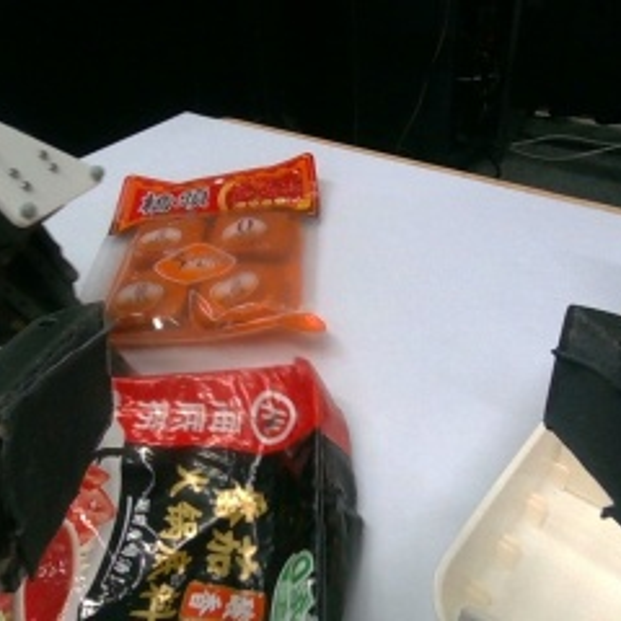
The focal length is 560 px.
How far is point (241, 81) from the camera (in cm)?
168.0
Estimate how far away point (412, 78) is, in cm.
155.9
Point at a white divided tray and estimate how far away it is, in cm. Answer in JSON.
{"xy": [542, 562], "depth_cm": 23.3}
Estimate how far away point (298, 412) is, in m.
0.270
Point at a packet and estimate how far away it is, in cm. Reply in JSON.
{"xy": [208, 285], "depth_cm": 38.8}
